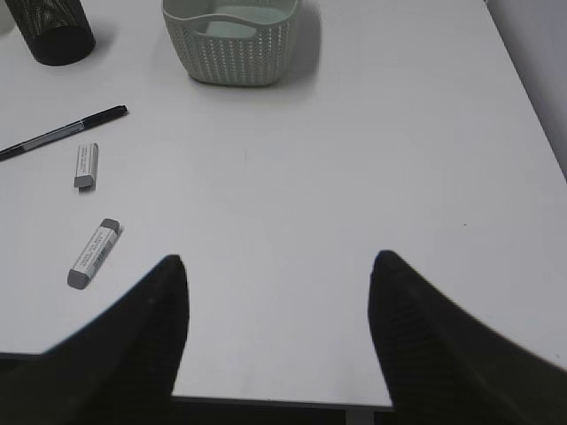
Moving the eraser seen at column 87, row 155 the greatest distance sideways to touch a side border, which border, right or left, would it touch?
right
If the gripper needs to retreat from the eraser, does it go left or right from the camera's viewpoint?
right
